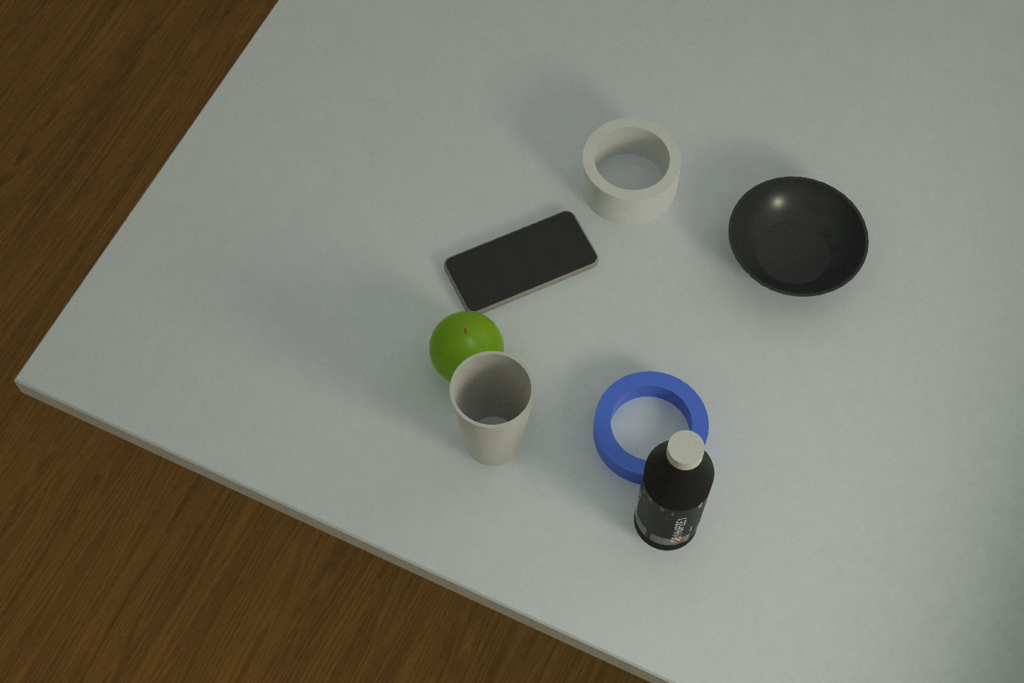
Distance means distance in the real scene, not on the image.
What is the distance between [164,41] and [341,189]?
42.22 inches

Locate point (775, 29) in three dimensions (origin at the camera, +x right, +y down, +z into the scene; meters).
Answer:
(0.289, -0.342, 1.591)

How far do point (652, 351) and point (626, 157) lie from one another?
227 mm

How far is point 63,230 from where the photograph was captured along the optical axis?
2259mm

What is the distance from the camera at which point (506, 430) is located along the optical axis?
4.145ft

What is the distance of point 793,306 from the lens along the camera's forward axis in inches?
56.45

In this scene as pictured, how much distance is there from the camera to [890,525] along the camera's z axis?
4.365 ft

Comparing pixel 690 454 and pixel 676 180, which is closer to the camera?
pixel 690 454

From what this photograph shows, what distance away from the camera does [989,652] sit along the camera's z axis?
1.277 m

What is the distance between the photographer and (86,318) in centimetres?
142.6

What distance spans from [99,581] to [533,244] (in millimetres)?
911

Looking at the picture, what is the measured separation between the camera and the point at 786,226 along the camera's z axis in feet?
4.826

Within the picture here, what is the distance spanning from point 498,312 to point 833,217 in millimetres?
351

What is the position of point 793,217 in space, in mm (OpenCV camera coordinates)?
(285, -125, 1474)

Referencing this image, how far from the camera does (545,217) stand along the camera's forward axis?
1480mm

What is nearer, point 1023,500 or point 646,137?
point 1023,500

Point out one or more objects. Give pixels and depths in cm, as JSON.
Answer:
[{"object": "cup", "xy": [492, 401], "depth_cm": 135.1}]
